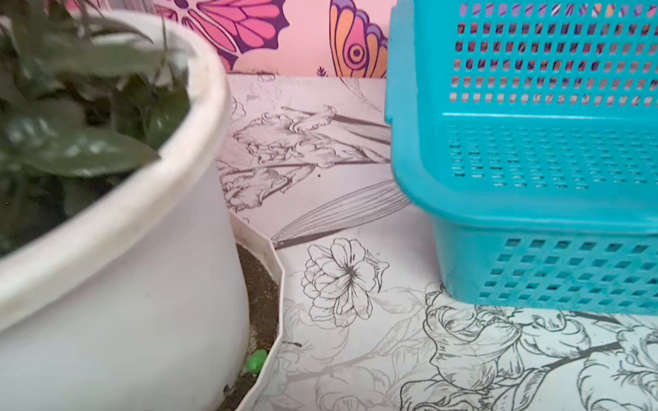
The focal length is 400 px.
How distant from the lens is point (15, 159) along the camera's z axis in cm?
10.4

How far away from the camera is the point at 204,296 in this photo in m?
0.159

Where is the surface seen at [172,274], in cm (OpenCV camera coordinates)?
(-5.1, 2.1, 13.7)

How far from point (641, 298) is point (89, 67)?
0.824 feet

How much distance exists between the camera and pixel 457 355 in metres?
0.209

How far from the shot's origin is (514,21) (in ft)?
1.045

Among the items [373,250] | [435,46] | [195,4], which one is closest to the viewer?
[373,250]

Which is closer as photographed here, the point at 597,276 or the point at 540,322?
the point at 597,276

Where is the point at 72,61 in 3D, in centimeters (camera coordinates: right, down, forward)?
(-6.7, -3.5, 11.2)

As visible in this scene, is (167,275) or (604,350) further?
(604,350)

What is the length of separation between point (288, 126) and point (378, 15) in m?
0.162

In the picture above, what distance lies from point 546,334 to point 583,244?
0.230ft

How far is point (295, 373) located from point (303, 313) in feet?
0.113

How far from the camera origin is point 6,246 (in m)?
0.105

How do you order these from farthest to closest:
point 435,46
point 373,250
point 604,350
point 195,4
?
point 195,4 > point 435,46 > point 373,250 > point 604,350

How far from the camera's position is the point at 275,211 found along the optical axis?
0.987ft

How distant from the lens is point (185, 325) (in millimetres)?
153

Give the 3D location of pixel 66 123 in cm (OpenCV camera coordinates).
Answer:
(-6.8, -2.0, 11.1)

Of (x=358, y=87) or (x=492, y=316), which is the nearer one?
(x=492, y=316)

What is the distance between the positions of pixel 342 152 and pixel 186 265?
0.726 feet

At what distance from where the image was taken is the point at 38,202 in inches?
4.53

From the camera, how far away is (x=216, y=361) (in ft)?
0.597

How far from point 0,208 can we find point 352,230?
7.84 inches
